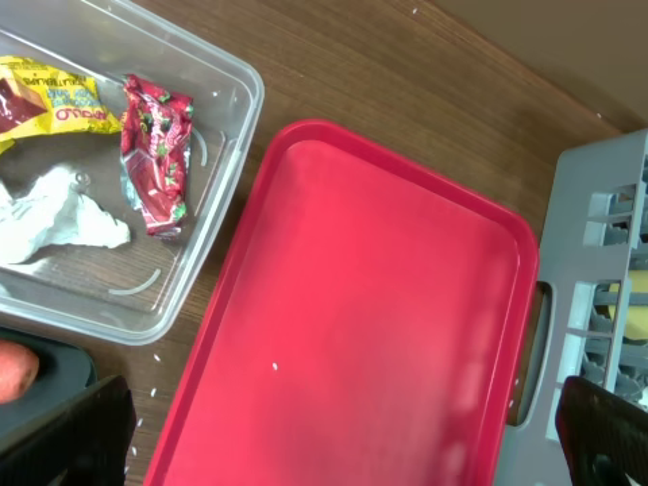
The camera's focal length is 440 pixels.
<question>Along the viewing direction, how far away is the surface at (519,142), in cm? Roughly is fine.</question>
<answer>Somewhere near 48 centimetres.</answer>
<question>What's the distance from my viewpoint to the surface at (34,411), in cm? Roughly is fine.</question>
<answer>Depth: 31 centimetres.</answer>
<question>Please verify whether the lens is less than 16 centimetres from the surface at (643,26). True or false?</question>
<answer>false</answer>
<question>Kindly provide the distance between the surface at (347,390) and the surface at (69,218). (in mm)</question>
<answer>Approximately 255 millimetres.</answer>
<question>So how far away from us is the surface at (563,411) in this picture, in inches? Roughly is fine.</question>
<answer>4 inches from the camera.</answer>
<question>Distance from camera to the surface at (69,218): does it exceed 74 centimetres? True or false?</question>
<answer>false</answer>
